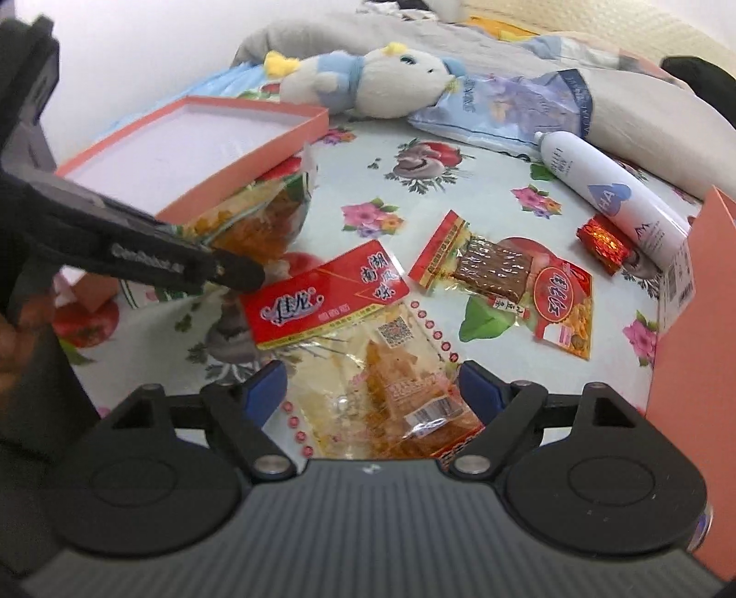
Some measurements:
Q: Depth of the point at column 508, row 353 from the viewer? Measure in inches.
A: It's about 7.8 inches away.
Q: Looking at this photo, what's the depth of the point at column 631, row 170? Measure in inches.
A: The camera is 16.0 inches from the point at column 631, row 170.
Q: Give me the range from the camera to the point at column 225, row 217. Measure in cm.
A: About 17.1 centimeters from the camera.
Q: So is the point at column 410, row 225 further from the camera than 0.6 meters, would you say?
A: no
